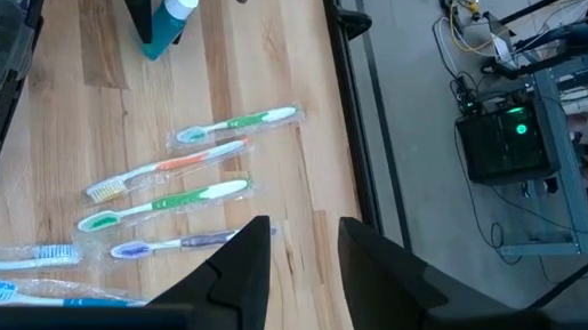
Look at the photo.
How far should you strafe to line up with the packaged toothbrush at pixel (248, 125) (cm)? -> left: 3.6
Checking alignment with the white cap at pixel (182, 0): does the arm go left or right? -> left
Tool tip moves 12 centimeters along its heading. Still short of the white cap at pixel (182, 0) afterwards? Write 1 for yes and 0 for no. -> 1
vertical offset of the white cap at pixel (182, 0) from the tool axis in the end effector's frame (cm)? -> up: 8.1
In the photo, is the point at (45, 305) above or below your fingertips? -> below
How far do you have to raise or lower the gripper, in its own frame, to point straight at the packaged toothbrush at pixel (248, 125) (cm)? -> down: 5.1
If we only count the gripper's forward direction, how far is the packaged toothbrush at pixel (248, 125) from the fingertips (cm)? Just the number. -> 33.3
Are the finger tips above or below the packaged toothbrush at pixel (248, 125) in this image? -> below
